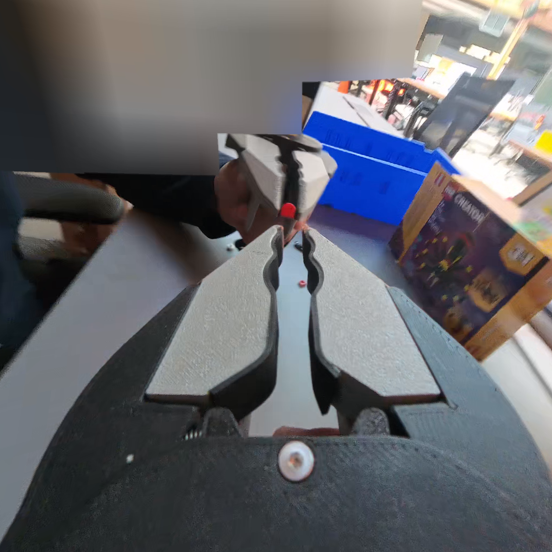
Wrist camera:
**how much deeper in the frame is the point at column 474, row 334 than the point at column 337, row 324
Report lengths in cm.**
20.4

**Depth to the point at column 330, row 139, please. Report lengths in cm.**
60.5

**Is it the case that the point at column 22, row 360 lies farther from the camera than the point at column 130, row 378?**
Yes.

**Say the depth of the point at column 226, row 400. Report lengths in cm.**
6.8

**Depth estimate for the point at column 306, row 374, please. Report lengths in cm.**
26.2

